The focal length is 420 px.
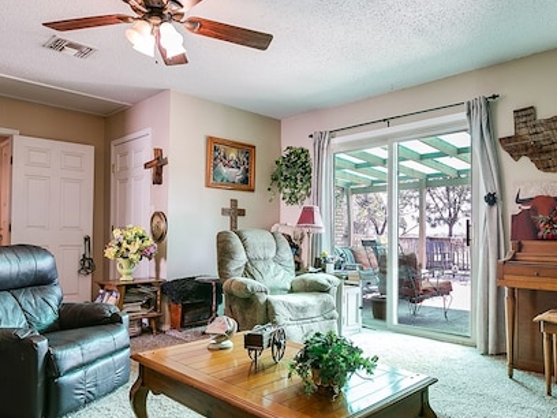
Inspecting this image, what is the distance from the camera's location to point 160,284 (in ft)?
15.1

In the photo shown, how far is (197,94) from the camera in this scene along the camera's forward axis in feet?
16.2

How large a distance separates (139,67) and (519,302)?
3.96m

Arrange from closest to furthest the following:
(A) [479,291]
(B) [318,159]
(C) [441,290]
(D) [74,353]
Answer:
(D) [74,353], (A) [479,291], (C) [441,290], (B) [318,159]

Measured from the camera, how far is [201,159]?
16.4ft

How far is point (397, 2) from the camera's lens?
2.77 m

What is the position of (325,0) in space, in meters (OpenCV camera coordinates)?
(0.32, -1.37, 2.81)

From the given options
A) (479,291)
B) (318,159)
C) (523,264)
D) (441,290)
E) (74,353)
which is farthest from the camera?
(318,159)

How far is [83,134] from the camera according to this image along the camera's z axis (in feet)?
19.3

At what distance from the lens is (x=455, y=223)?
13.6 feet

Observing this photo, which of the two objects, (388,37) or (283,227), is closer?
(388,37)

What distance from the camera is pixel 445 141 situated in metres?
4.23

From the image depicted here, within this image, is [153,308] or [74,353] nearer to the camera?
[74,353]

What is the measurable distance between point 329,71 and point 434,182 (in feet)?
5.14

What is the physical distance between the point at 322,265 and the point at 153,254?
185cm

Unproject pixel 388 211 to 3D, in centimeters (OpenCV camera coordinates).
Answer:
(124, 2, 463)

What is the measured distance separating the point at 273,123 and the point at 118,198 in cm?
224

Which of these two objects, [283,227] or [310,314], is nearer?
[310,314]

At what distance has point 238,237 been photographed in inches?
167

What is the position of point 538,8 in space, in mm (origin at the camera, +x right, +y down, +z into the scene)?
(1761, -1353, 2739)

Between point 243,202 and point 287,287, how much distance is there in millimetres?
1471

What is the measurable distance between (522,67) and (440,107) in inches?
31.5

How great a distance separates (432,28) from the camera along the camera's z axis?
10.1 feet
